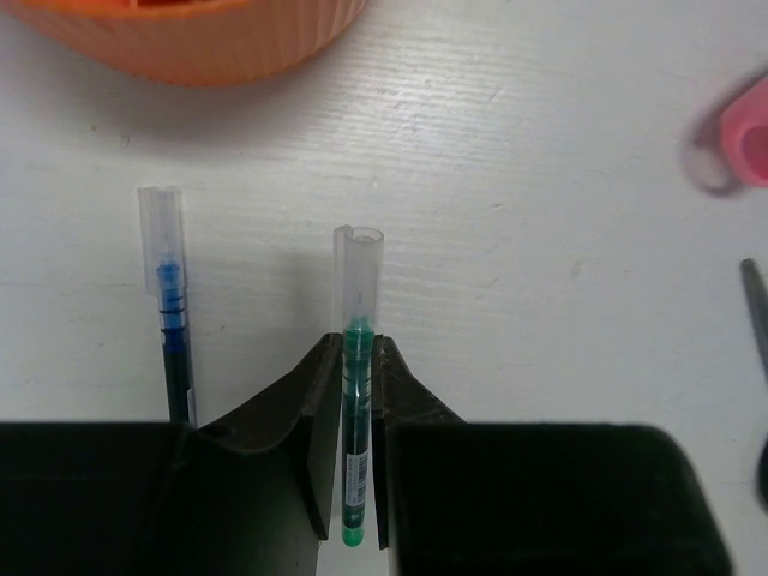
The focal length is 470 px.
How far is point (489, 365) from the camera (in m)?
0.220
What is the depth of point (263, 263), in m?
0.197
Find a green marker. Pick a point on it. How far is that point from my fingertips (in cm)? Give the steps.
Where the fingertips would meet: at (358, 345), depth ≈ 14.9 cm
Green marker: at (358, 246), depth ≈ 19.6 cm
Forward = object depth − fingertip depth = 19.6 − 14.9 = 4.7 cm
Right of the fingertips ≈ -0.2 cm
Down from the fingertips ≈ -3.6 cm
Distance = √(forward² + right² + down²) = √(4.7² + (-0.2)² + (-3.6)²) = 5.9 cm
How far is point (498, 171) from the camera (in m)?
0.201
